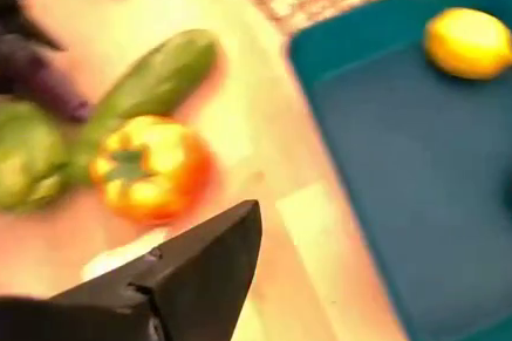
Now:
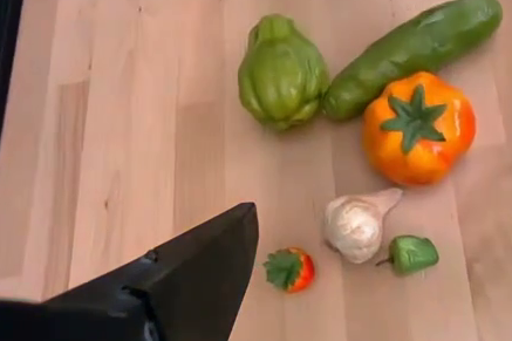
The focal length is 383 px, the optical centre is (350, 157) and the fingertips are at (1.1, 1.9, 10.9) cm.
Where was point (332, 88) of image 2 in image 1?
[72, 156]
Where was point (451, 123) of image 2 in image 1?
[165, 156]
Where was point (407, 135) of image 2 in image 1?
[127, 179]
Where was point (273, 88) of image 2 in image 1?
out of view
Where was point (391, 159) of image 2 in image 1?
[121, 206]
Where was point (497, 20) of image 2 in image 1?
[214, 47]
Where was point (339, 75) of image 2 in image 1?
[76, 142]
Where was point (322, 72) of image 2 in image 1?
[53, 144]
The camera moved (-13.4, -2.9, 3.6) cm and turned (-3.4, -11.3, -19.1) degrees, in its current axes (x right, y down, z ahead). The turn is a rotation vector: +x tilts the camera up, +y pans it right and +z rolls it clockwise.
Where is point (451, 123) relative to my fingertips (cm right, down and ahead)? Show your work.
Same point in image 1: (165, 156)
Lens distortion: small
With the camera's turn undone = (165, 156) rotated by (3.4, 11.3, 19.1) degrees = (262, 90)
Parallax in x = 262 − 451 = -189 px
Pixels from centre = 262 − 350 = -88 px
Depth = (focal length × move right − pixels from centre × move ahead) ÷ parallax = (383 × (-13.4) − (-88) × 3.6) ÷ (-189) = (-5132.2 − (-316.8)) ÷ (-189) = -4815.4 ÷ (-189) = 25.5 cm
Right of the camera = (x − centre x) × depth ÷ focal length = (451 − 350) × 25.5 ÷ 383 = 6.7 cm
Down from the camera = (y − centre y) × depth ÷ focal length = (123 − 157) × 25.5 ÷ 383 = -2.3 cm
Offset = (right, down, depth) − fingertips = (6.7, -2.3, 25.5) − (1.1, 1.9, 10.9) = (5.6, -4.2, 14.6) cm
Between the fingers? no
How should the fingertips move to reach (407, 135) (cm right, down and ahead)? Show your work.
Same point in image 1: (127, 179)
Lens distortion: small
With the camera's turn undone = (127, 179) rotated by (3.4, 11.3, 19.1) degrees = (225, 99)
Parallax in x = 225 − 407 = -182 px
Pixels from centre = 225 − 350 = -125 px
Depth = (focal length × move right − pixels from centre × move ahead) ÷ parallax = (383 × (-13.4) − (-125) × 3.6) ÷ (-182) = (-5132.2 − (-450)) ÷ (-182) = -4682.2 ÷ (-182) = 25.7 cm
Right of the camera = (x − centre x) × depth ÷ focal length = (407 − 350) × 25.7 ÷ 383 = 3.8 cm
Down from the camera = (y − centre y) × depth ÷ focal length = (135 − 157) × 25.7 ÷ 383 = -1.5 cm
Offset = (right, down, depth) − fingertips = (3.8, -1.5, 25.7) − (1.1, 1.9, 10.9) = (2.7, -3.4, 14.8) cm
Between the fingers? no
